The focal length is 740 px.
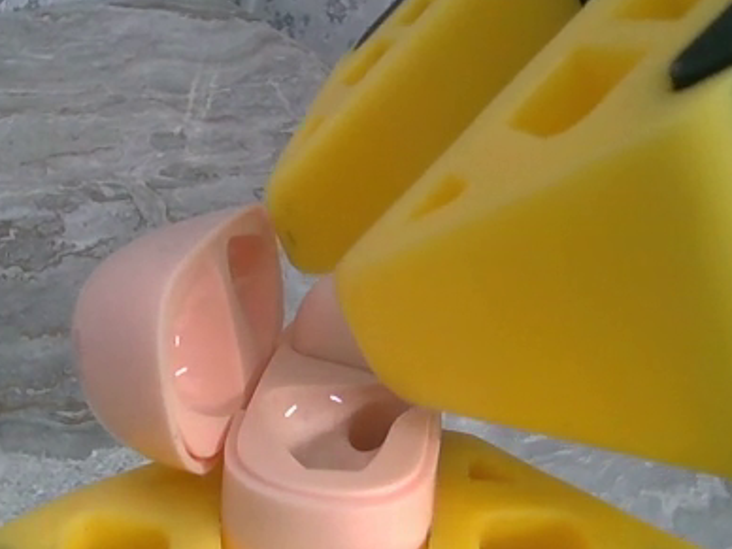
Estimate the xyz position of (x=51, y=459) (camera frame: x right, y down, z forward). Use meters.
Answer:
(-0.129, 0.076, 0.301)

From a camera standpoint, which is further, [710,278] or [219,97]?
[219,97]

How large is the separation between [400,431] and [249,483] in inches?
0.63

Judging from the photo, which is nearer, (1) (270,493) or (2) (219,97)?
(1) (270,493)

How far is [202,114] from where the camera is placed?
55.2cm

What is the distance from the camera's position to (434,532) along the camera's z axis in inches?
2.82

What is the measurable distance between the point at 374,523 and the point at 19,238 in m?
0.37

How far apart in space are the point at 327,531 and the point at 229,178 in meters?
0.45

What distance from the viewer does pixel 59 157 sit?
44.9cm

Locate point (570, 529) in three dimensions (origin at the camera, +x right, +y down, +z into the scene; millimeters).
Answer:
(19, 24, 74)

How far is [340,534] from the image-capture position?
0.07 m

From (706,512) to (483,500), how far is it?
407mm

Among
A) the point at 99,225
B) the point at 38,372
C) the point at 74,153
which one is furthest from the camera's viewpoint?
the point at 74,153

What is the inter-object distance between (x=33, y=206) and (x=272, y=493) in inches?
15.39

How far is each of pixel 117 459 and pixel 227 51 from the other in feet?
1.43

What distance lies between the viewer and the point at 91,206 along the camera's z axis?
42.5 cm

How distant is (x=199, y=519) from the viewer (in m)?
0.07

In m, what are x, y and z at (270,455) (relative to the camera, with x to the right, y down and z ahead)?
(-0.009, 0.016, 0.069)

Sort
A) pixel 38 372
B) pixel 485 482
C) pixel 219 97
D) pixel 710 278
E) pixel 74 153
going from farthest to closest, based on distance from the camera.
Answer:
pixel 219 97
pixel 74 153
pixel 38 372
pixel 485 482
pixel 710 278

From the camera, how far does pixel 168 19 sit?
2.156ft

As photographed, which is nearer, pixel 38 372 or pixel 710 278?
pixel 710 278

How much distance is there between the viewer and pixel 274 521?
65 millimetres

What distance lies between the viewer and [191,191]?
1.551 feet
